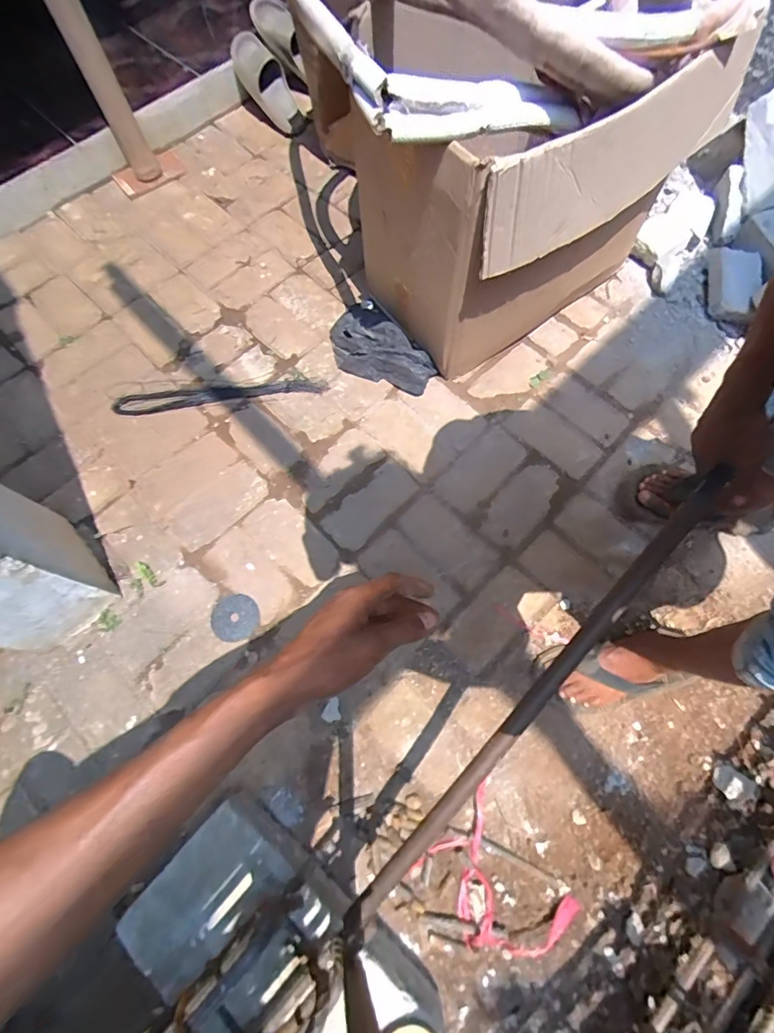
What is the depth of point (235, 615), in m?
0.843
